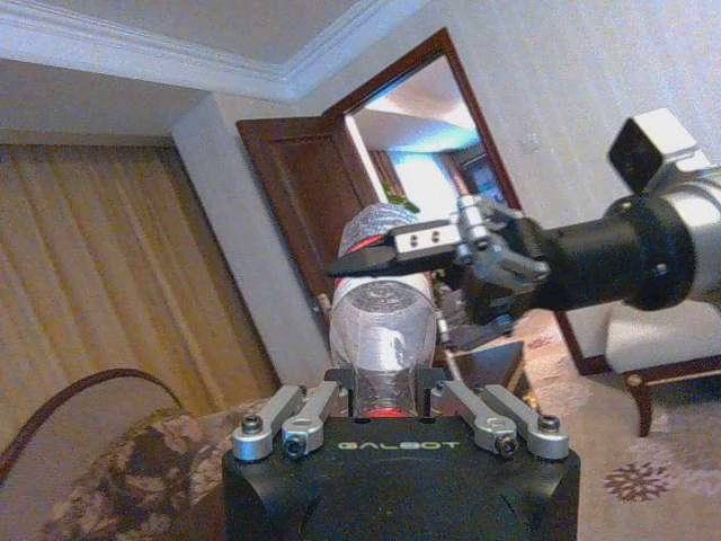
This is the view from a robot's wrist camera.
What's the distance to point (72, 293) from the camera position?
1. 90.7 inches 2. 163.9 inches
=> 1.
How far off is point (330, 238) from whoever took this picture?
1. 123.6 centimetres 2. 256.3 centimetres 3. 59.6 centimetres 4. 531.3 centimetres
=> 2.
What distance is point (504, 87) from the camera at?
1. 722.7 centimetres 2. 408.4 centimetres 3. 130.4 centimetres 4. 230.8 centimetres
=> 4.
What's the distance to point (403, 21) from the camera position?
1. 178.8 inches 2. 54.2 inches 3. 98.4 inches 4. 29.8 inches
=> 3.
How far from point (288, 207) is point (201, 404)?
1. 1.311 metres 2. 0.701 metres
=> 1.
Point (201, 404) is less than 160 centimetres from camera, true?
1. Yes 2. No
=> 2.
